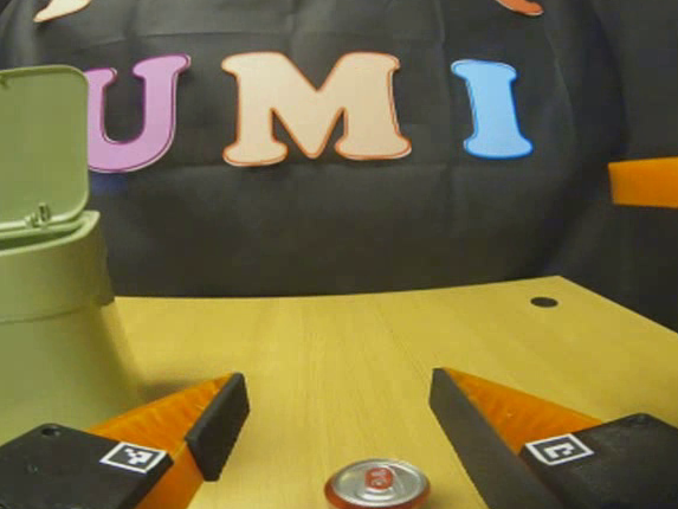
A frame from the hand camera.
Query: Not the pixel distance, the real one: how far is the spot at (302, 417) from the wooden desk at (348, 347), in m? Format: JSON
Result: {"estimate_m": 0.182}
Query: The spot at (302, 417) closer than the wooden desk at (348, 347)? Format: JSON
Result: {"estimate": true}
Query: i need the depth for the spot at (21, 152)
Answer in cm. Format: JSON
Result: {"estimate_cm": 23.6}
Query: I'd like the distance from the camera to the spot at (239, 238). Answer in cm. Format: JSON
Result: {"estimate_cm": 70.0}
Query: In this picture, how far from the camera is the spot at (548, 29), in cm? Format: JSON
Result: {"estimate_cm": 56.7}
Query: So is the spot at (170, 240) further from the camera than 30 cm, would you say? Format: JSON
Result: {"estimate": true}
